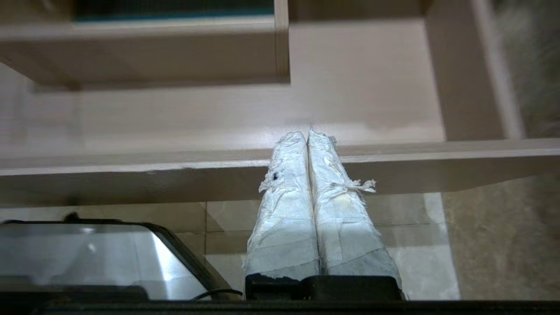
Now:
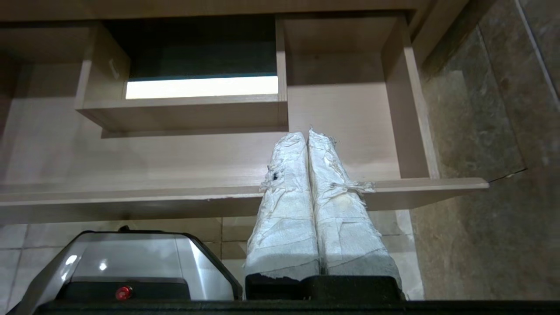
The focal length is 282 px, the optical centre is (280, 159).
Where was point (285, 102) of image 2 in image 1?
[285, 35]
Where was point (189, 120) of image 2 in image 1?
[150, 67]
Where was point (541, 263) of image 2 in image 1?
out of view
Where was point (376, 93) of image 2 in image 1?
[410, 34]
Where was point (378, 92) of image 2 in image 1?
[413, 32]
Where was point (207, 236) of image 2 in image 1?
[186, 225]
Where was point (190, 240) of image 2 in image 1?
[153, 234]
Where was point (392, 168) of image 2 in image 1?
[433, 133]
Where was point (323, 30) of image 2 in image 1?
out of view
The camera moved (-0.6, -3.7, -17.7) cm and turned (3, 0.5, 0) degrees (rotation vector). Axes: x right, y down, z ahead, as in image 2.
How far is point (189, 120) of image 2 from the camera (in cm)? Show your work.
Same point in image 1: (150, 67)
Lens distortion: small
With the camera's turn undone = (150, 67) rotated by (-3, -0.5, 0) degrees = (149, 83)
Parallax in x = 149 − 189 = -40 px
Pixels from centre = 149 − 280 = -131 px
Depth = (focal length × move right − pixels from centre × move ahead) / parallax = (282 × (-0.6) − (-131) × (-17.7)) / (-40) = (-169.2 − 2318.7) / (-40) = -2487.9 / (-40) = 62.2 cm
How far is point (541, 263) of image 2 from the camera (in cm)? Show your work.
Same point in image 1: out of view, so can't triangulate
Depth by eye ≈ 43.0 cm
